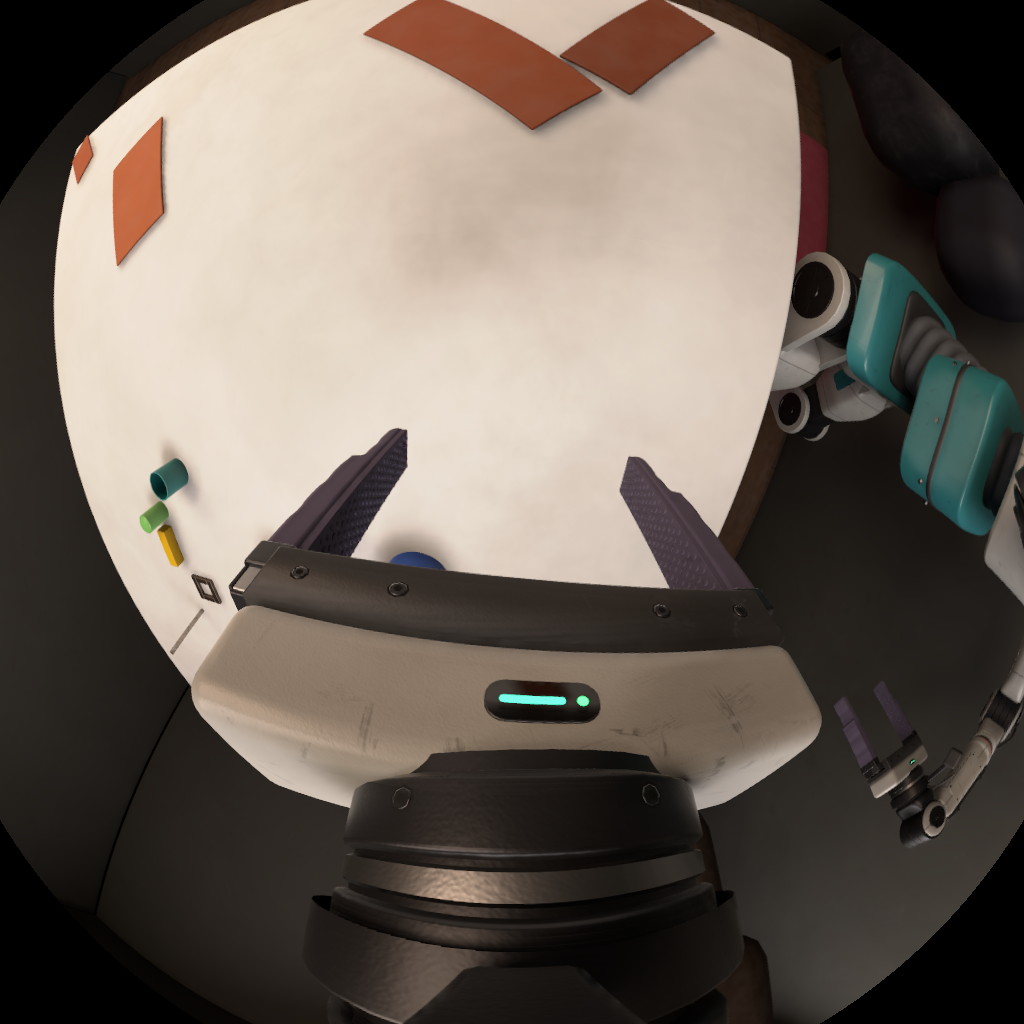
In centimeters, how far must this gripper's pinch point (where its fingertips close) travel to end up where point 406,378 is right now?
20.9

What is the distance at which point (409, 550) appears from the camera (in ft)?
1.491

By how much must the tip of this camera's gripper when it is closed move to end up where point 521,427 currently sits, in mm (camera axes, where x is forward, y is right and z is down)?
(167, 7, -59)

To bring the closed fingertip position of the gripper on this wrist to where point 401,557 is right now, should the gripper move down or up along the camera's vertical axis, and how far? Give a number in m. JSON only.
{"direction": "down", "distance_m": 0.089}

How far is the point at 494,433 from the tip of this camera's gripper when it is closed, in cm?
18.0

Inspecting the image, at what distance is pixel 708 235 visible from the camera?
0.257m

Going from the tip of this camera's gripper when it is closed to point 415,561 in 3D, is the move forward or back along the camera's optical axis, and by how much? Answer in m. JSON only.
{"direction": "forward", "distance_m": 0.233}

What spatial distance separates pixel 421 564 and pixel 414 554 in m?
0.021

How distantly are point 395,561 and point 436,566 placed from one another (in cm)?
5.4

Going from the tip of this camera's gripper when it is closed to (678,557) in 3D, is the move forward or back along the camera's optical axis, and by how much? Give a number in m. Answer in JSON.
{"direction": "back", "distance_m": 0.073}

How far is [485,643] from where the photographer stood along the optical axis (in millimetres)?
65

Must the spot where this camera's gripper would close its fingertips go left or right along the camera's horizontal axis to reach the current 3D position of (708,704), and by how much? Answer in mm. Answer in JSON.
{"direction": "right", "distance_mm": 33}

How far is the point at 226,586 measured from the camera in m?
0.508

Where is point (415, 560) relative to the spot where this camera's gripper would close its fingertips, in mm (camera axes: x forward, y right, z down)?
(234, -125, 91)

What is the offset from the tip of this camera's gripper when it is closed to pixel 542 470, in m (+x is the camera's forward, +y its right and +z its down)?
(0.192, 0.031, -0.016)

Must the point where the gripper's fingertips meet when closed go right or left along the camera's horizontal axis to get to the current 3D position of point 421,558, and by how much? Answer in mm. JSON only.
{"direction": "left", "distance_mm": 118}

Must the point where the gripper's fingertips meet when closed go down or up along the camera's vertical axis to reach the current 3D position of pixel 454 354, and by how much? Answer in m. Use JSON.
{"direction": "up", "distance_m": 0.127}

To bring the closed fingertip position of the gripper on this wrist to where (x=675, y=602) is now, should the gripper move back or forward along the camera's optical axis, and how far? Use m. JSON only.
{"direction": "back", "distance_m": 0.128}

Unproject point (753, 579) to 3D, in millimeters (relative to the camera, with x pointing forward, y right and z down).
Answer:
(1247, 1004, 281)

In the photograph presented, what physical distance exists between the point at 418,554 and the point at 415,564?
0.068 feet
